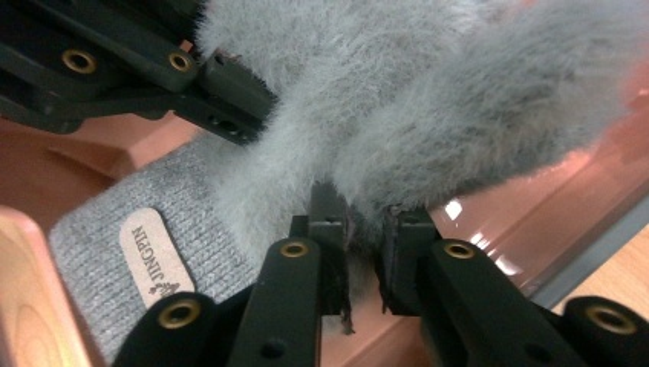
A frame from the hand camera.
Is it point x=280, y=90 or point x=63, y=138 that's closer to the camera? Point x=280, y=90.
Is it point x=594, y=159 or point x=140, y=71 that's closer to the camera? Point x=140, y=71.
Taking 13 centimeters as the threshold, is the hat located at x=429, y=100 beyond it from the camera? Nope.
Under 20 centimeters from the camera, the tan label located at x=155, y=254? Yep.
